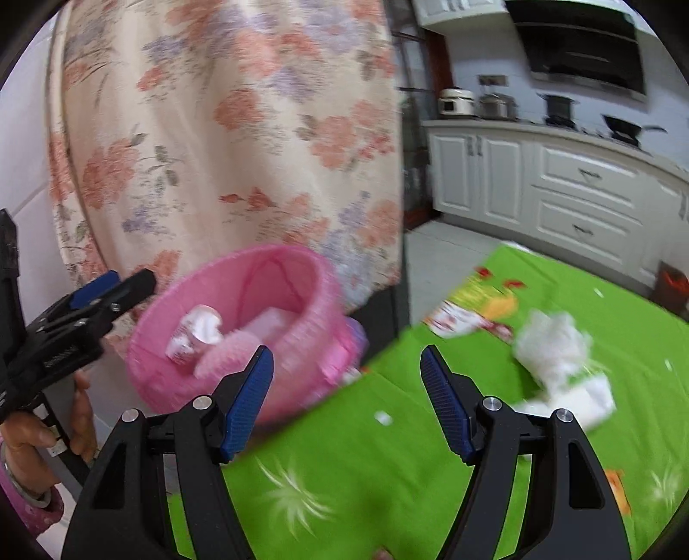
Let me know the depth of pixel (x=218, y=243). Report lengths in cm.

Close to 41.5cm.

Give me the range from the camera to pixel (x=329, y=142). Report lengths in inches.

Its depth is about 17.7in.

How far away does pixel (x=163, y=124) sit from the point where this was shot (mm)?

Roughly 279mm from the viewpoint.

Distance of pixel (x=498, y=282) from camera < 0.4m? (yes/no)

Yes

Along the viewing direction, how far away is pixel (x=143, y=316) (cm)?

I'd estimate 25.2cm.

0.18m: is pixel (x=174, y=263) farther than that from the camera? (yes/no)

Yes

